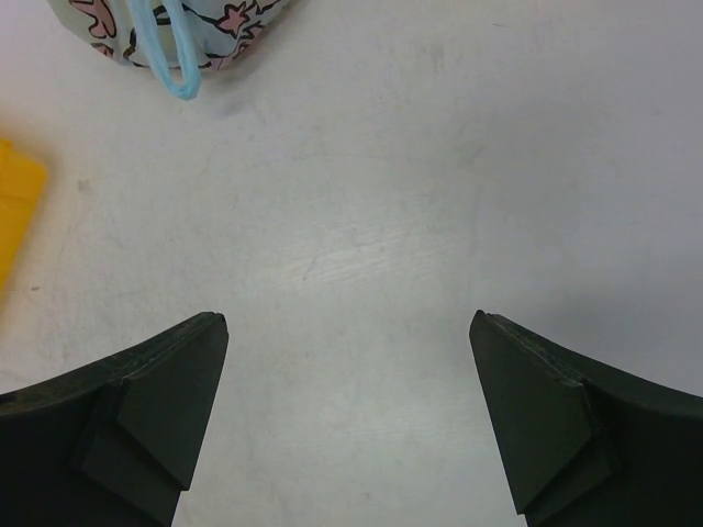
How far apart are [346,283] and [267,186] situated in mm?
119

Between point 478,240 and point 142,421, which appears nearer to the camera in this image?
point 142,421

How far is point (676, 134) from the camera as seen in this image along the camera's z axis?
316mm

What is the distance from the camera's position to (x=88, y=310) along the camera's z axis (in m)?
0.46

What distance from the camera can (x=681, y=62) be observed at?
0.32 metres

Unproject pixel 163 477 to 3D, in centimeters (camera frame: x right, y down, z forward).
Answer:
(-4.4, 5.1, 10.1)

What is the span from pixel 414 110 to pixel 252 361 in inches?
10.63

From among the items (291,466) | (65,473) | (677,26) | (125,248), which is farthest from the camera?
(125,248)

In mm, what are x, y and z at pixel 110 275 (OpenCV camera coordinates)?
(-251, 14, 451)

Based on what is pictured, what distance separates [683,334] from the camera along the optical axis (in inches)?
12.32

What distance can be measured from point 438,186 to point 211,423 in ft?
1.00

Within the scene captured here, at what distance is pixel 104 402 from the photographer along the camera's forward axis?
79 millimetres

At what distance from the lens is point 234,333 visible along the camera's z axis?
0.41m

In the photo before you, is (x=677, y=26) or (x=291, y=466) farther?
(x=291, y=466)

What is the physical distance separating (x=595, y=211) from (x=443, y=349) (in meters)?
0.16

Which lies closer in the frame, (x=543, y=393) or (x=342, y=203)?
(x=543, y=393)

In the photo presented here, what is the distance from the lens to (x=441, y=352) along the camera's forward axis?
1.178 ft

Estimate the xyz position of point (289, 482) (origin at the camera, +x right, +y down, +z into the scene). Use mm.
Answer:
(-55, 202, 393)

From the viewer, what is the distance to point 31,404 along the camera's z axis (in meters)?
0.07

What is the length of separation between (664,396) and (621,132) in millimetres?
319

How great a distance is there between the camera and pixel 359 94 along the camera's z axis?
383mm

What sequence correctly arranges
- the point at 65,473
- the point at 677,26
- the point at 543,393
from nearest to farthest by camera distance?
the point at 65,473 < the point at 543,393 < the point at 677,26

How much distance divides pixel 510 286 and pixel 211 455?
31.8 centimetres
